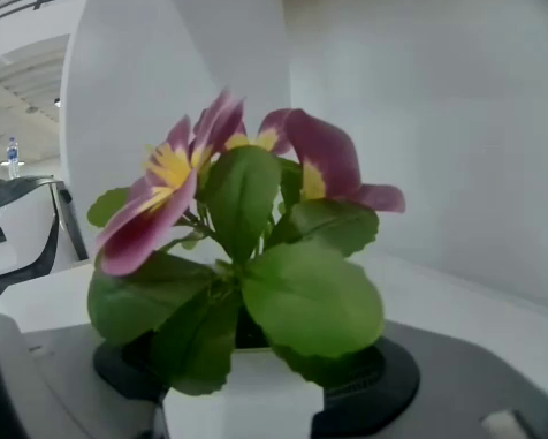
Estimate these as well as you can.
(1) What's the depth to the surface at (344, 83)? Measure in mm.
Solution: 196 millimetres
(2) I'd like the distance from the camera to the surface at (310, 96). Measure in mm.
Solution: 226 millimetres
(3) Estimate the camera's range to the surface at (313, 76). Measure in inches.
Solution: 8.5 inches
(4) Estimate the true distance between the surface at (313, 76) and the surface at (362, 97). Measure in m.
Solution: 0.080 metres
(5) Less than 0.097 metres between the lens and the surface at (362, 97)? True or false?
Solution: false
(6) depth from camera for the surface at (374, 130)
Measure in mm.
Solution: 194 millimetres
